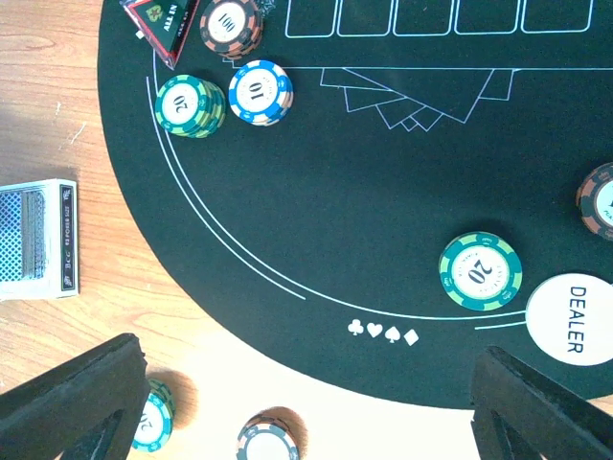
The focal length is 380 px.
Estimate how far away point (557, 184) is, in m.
0.202
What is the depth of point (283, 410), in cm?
24.1
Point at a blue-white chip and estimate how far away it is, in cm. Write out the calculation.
Position in the image: (261, 92)
Opposite edges: (261, 60), (261, 126)
Size in the image = 126 - 60 = 66 px
Physical size ≈ 4.1 cm
Distance from the camera = focal length · physical size / size in the image = 380 · 4.1 / 66 = 23.6 cm
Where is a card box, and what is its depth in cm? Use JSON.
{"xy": [36, 240], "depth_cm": 27.8}
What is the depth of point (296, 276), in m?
0.240
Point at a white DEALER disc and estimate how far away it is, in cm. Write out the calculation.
Position in the image: (573, 319)
Opposite edges: (568, 273), (568, 364)
Size in the image = 364 - 273 = 91 px
Physical size ≈ 4.7 cm
Distance from the camera = focal length · physical size / size in the image = 380 · 4.7 / 91 = 19.6 cm
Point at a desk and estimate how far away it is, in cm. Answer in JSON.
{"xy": [77, 125], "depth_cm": 29.7}
